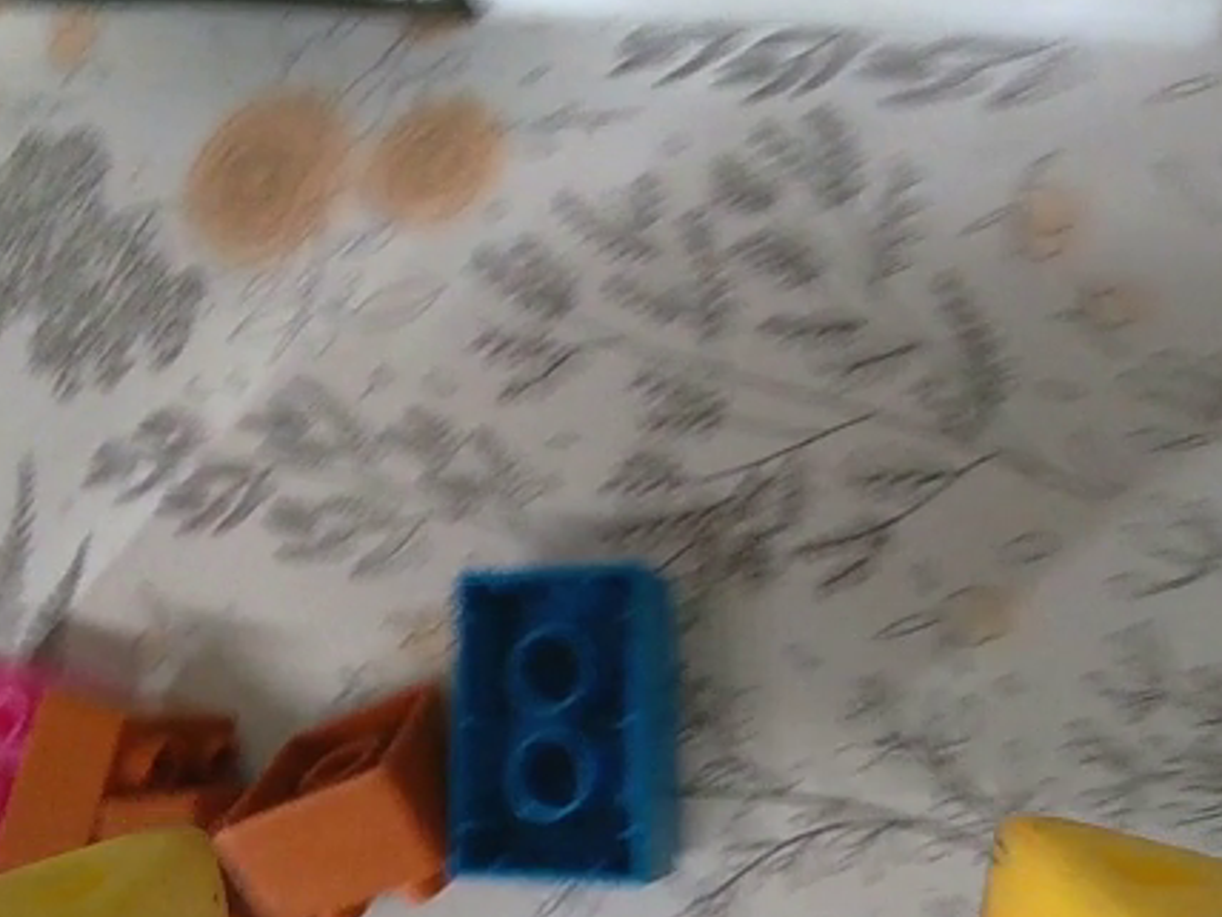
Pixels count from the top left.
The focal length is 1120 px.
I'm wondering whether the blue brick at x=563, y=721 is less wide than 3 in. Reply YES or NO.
YES
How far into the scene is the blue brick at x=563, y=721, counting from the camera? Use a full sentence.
Relative to the camera, the blue brick at x=563, y=721 sits at a depth of 0.175 m.
